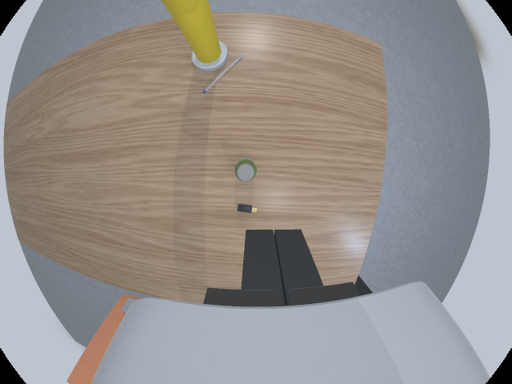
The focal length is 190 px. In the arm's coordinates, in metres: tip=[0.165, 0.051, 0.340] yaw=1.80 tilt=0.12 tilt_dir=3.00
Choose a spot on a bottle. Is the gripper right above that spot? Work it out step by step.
Bottle: at (246, 170)
Where the gripper would land: (253, 172)
Offset right in the picture: about -0.014 m
Offset up in the picture: about 0.009 m
Picture right, in the arm's axes = (cos(yaw), sin(yaw)) = (cos(1.80), sin(1.80)) = (-0.227, 0.974)
Picture up, in the arm's axes = (-sin(yaw), cos(yaw)) = (-0.974, -0.227)
Move = offset right * picture right + offset up * picture up = -0.014 * (-0.227, 0.974) + 0.009 * (-0.974, -0.227) = (-0.006, -0.016) m
Goal = tip + move = (0.165, 0.051) + (-0.006, -0.016) = (0.159, 0.035) m
Length of the move = sqrt((-0.006)^2 + (-0.016)^2) = 0.017 m
Lined up (within 0.02 m)? 0.017 < 0.02, so yes
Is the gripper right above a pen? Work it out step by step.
Pen: at (222, 74)
Where the gripper would land: (253, 172)
Offset right in the picture: about -0.076 m
Offset up in the picture: about 0.233 m
Picture right, in the arm's axes = (cos(yaw), sin(yaw)) = (cos(1.80), sin(1.80)) = (-0.227, 0.974)
Picture up, in the arm's axes = (-sin(yaw), cos(yaw)) = (-0.974, -0.227)
Move = offset right * picture right + offset up * picture up = -0.076 * (-0.227, 0.974) + 0.233 * (-0.974, -0.227) = (-0.210, -0.127) m
Goal = tip + move = (0.165, 0.051) + (-0.210, -0.127) = (-0.045, -0.076) m
Length of the move = sqrt((-0.210)^2 + (-0.127)^2) = 0.245 m
Lined up (within 0.02 m)? 0.245 >= 0.02, so no
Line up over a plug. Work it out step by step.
Plug: at (246, 208)
Where the gripper would land: (253, 172)
Offset right in the picture: about -0.014 m
Offset up in the picture: about -0.098 m
Picture right, in the arm's axes = (cos(yaw), sin(yaw)) = (cos(1.80), sin(1.80)) = (-0.227, 0.974)
Picture up, in the arm's axes = (-sin(yaw), cos(yaw)) = (-0.974, -0.227)
Move = offset right * picture right + offset up * picture up = -0.014 * (-0.227, 0.974) + (-0.098) * (-0.974, -0.227) = (0.099, 0.009) m
Goal = tip + move = (0.165, 0.051) + (0.099, 0.009) = (0.264, 0.060) m
Length of the move = sqrt(0.099^2 + 0.009^2) = 0.099 m
Lined up already (within 0.02 m)? 0.099 >= 0.02, so no
